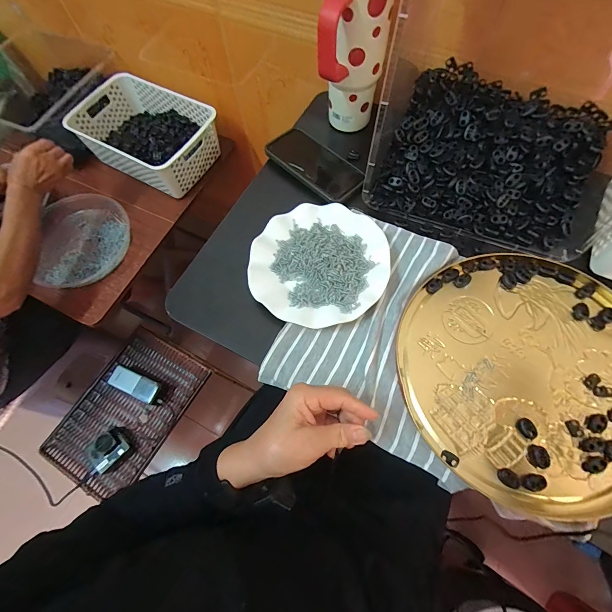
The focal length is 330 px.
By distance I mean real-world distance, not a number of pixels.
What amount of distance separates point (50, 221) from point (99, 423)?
507mm

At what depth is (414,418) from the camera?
14.71 inches

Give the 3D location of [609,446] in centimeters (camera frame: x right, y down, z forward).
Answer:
(32.2, 14.8, 34.6)

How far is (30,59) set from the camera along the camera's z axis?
3.457ft

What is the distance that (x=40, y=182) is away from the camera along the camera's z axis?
0.635m

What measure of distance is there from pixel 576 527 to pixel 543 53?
21.10 inches

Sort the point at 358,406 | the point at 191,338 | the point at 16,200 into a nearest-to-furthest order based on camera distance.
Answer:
the point at 358,406
the point at 16,200
the point at 191,338

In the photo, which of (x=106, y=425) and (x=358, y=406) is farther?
(x=106, y=425)

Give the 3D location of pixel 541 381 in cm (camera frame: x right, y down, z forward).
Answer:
(27.5, 8.8, 38.2)

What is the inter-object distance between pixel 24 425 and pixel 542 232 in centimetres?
126.5

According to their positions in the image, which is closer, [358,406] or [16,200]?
[358,406]

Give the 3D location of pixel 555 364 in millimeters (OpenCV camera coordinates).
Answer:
(295, 69, 387)

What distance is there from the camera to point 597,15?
1.209 feet

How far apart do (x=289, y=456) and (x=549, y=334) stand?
34.7 centimetres

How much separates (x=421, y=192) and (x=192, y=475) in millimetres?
456

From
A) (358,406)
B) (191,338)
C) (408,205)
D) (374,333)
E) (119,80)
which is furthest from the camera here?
(191,338)

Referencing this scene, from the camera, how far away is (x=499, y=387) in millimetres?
382

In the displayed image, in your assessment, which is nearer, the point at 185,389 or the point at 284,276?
the point at 284,276

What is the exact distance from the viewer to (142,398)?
0.791 meters

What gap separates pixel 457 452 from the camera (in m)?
0.358

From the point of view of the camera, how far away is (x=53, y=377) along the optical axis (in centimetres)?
93.2

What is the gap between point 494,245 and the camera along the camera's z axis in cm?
46.1

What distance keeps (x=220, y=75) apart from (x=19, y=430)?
41.29 inches
